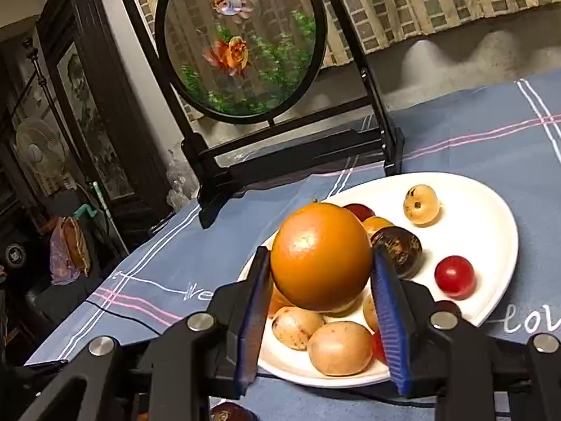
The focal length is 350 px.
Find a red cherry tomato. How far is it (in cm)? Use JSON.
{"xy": [455, 277], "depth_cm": 22.5}
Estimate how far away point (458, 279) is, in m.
0.223
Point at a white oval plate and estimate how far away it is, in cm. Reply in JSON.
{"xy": [476, 226], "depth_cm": 28.5}
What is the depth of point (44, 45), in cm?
144.0
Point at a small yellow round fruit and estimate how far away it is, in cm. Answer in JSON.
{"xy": [420, 203], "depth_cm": 32.3}
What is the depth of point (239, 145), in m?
0.575
